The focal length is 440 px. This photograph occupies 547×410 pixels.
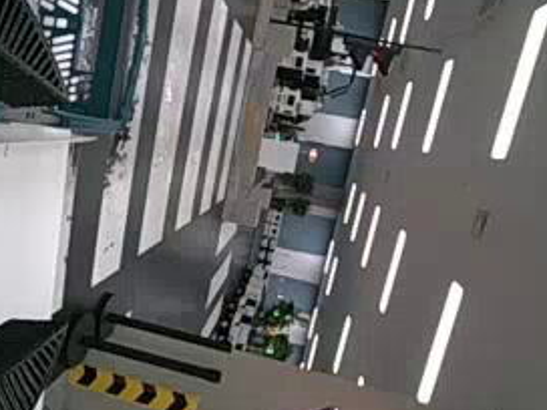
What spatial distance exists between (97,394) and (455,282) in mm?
3286

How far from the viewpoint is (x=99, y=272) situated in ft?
8.54

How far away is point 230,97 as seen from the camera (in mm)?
5339

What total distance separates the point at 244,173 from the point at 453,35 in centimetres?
354.5

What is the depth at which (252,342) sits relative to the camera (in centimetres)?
1041.9

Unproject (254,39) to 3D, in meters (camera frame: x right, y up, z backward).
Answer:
(-0.282, 2.312, -6.113)

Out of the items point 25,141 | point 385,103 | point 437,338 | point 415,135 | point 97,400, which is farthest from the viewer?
point 385,103

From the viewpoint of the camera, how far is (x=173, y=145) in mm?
3573

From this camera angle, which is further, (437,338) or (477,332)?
(437,338)

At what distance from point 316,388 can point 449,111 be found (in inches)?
162.54

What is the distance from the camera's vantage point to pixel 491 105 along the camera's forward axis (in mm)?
4460

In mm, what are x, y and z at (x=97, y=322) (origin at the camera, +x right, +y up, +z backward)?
(-1140, -764, -2695)

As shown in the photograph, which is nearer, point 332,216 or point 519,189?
point 519,189

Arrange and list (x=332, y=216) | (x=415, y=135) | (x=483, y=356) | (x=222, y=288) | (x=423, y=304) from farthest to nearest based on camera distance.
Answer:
(x=332, y=216) > (x=222, y=288) > (x=415, y=135) > (x=423, y=304) > (x=483, y=356)

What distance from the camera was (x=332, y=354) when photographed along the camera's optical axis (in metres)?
9.62

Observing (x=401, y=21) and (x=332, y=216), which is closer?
(x=401, y=21)

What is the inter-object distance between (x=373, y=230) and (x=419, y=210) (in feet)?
8.60

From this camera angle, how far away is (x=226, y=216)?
6.85 metres

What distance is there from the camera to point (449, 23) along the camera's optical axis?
6.61 metres

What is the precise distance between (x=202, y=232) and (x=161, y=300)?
1389mm

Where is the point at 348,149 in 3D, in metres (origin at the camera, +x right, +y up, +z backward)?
(2.276, 1.708, -13.902)

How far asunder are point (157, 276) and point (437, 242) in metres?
3.08

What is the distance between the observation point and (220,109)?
16.325ft
